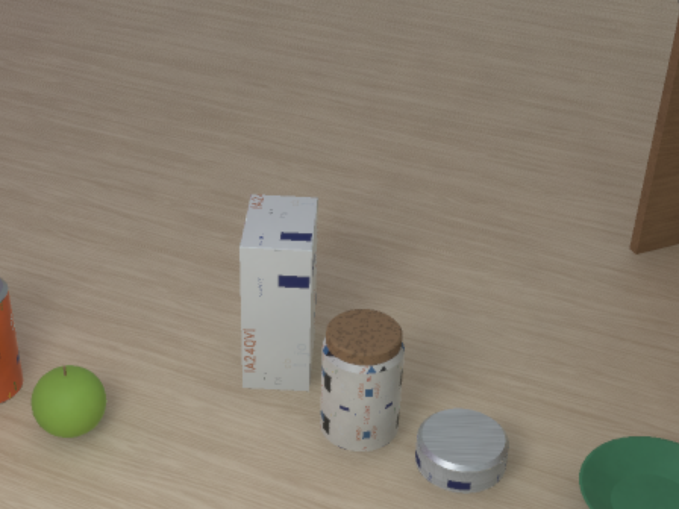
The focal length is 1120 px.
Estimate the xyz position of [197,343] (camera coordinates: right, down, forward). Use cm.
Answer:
(-15.1, 9.4, 119.4)

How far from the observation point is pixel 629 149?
159.3cm

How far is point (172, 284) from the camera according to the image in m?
1.28

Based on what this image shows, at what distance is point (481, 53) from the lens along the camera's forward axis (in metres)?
1.86

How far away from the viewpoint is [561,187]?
4.912 feet

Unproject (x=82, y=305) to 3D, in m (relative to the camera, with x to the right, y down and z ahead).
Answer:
(-0.285, 0.056, 1.243)

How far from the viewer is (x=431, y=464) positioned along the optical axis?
39.96 inches

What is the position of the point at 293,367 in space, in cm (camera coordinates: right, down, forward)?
(-4.6, 11.2, 111.7)

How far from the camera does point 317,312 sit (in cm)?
124.6

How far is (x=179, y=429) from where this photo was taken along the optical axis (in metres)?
1.08

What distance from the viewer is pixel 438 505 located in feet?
3.31

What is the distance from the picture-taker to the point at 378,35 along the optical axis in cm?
190.8
